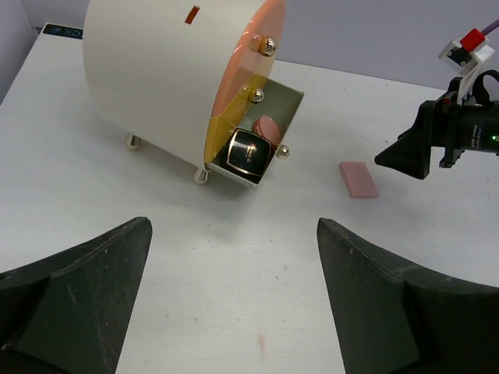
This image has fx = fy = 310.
Query: If the gripper moves 600 mm in the direction it points, is it still short of the black-gold square compact, or not?
Result: no
Query: what sideways move puts the gripper in line with the black-gold square compact? (Unit: mm)
Result: 8 to the right
